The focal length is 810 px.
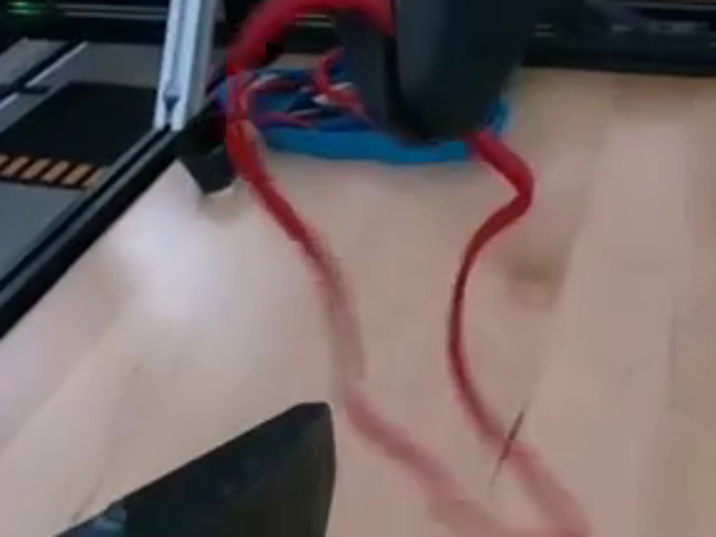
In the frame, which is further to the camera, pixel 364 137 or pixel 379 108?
pixel 364 137

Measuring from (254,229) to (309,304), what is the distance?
0.228ft

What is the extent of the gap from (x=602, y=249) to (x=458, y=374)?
0.321ft

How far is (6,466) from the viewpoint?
12.51 inches

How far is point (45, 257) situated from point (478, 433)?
237 millimetres

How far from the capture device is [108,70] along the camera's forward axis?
8.859 feet

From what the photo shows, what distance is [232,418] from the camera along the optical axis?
0.32m

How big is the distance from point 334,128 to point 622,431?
0.24m

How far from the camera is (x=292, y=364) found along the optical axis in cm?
33.3

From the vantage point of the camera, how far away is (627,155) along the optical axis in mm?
414

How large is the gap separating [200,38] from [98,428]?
0.880ft

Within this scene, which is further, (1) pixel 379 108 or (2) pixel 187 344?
(2) pixel 187 344

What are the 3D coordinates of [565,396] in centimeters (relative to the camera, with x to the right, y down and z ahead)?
(7.8, 4.8, 29.2)

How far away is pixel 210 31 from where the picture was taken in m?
0.51

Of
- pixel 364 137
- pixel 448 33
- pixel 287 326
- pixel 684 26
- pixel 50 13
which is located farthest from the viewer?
pixel 50 13

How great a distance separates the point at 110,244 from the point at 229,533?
1.189 ft

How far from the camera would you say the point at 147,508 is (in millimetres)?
78

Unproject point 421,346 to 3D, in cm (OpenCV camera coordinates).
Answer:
(2.7, 3.2, 32.7)

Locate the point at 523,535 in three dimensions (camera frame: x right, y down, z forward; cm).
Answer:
(5.3, 8.6, 25.1)

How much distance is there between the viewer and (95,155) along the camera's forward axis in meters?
2.27

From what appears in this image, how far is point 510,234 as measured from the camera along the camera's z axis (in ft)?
1.23

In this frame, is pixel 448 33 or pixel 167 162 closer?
pixel 448 33

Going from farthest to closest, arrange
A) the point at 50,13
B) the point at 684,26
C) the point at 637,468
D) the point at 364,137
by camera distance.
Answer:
the point at 50,13 → the point at 684,26 → the point at 364,137 → the point at 637,468
